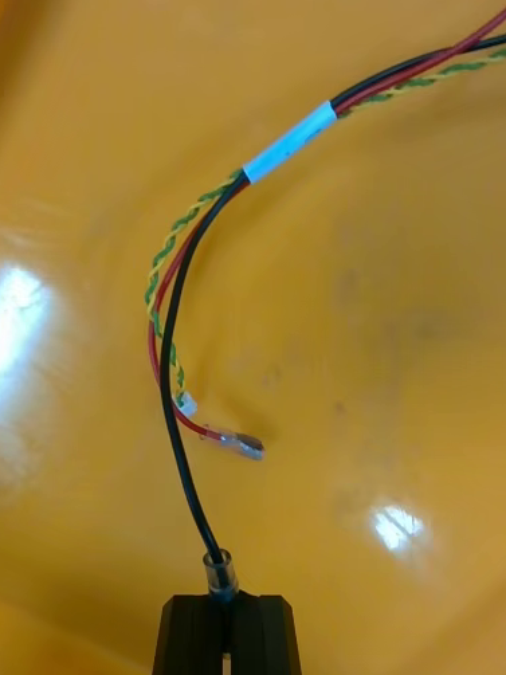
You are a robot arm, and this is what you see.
The actual distance between the point at (32, 145) and the point at (102, 191) is close to 0.8 inches.
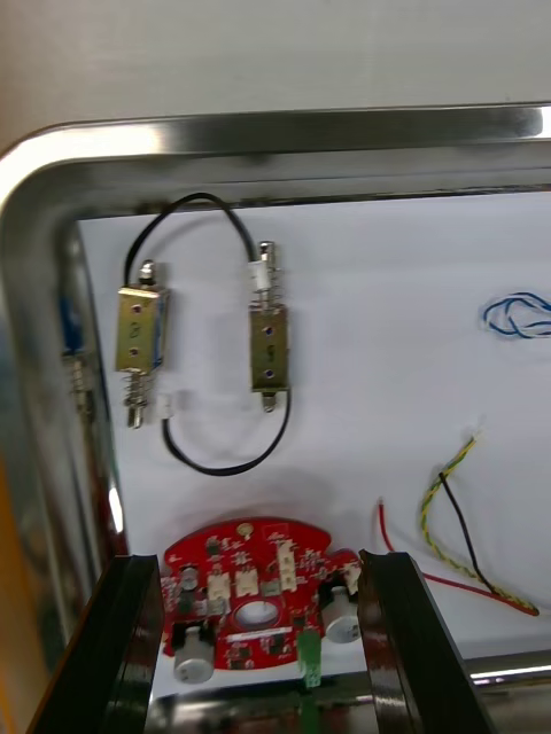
The actual distance between the point at (476, 594) and the point at (232, 548) is close to 4.7 inches.
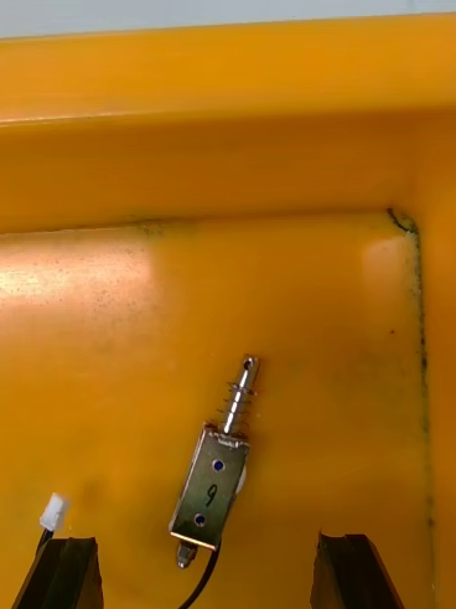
The actual distance between the point at (264, 530) and the point at (113, 335) is close to 2.9 inches.
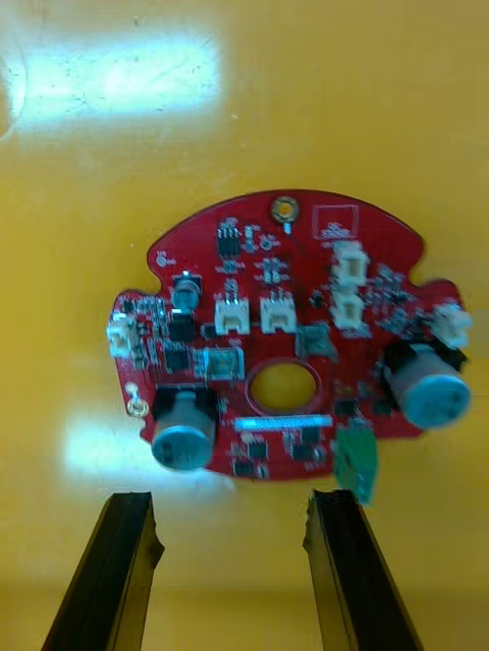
The actual distance between the point at (50, 588) and the point at (262, 462) is close to 3.8 inches.
